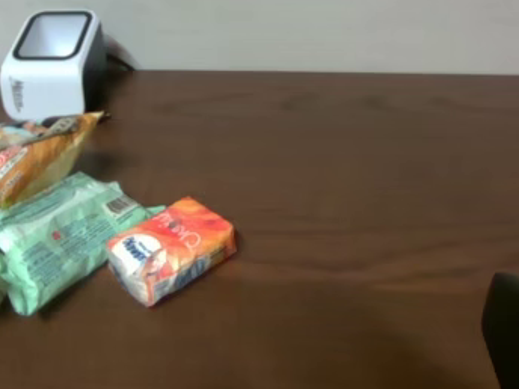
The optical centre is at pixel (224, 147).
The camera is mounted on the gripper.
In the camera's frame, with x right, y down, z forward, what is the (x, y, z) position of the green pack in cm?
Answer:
(-10.9, 5.4, 30.6)
